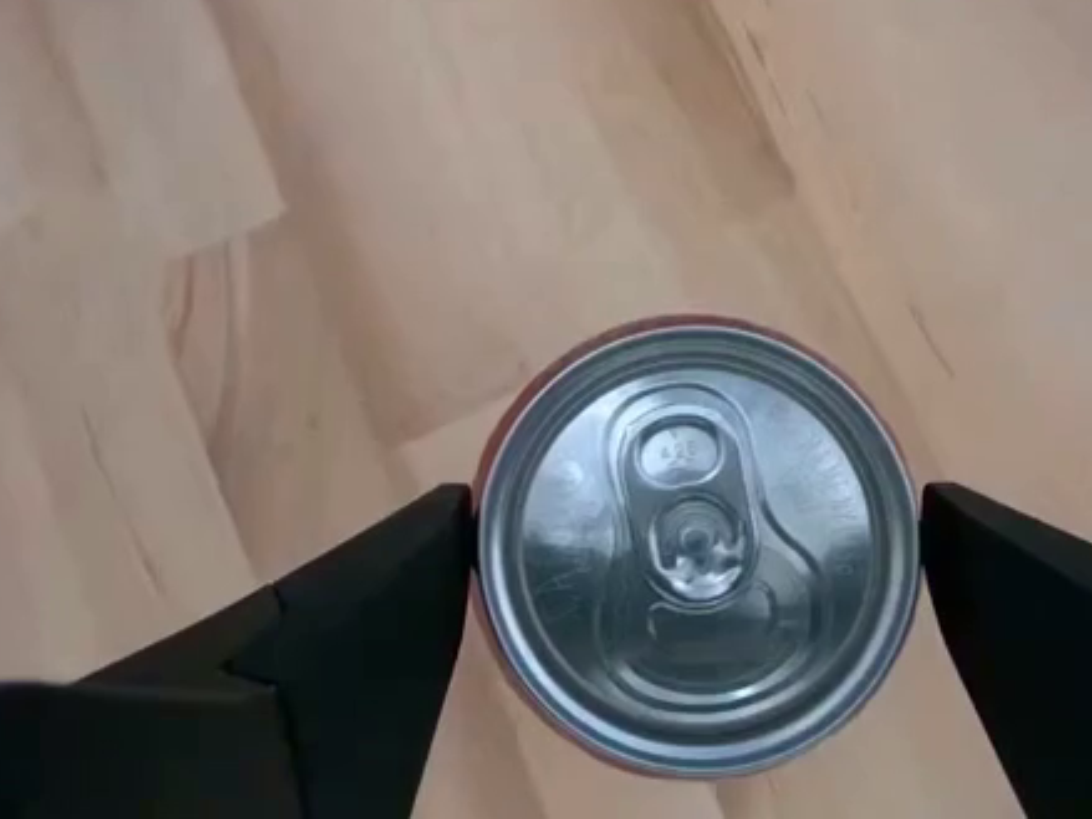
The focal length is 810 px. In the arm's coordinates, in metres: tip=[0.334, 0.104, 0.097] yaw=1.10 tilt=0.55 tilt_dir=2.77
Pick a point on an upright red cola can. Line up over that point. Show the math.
Upright red cola can: at (700, 546)
Going straight down, the gripper lands at: (709, 510)
Gap right in the picture: about -0.001 m
Gap up in the picture: about -0.004 m
Picture right, in the arm's axes = (cos(yaw), sin(yaw)) = (cos(1.10), sin(1.10)) = (0.454, 0.891)
Picture up, in the arm's axes = (-sin(yaw), cos(yaw)) = (-0.891, 0.454)
Move = gap right * picture right + gap up * picture up = -0.001 * (0.454, 0.891) + (-0.004) * (-0.891, 0.454) = (0.003, -0.003) m
Target = tip + move = (0.334, 0.104) + (0.003, -0.003) = (0.337, 0.101) m
Length of the move = sqrt(0.003^2 + (-0.003)^2) = 0.004 m
Lined up before moving (within 0.02 m)? 0.004 < 0.02, so yes
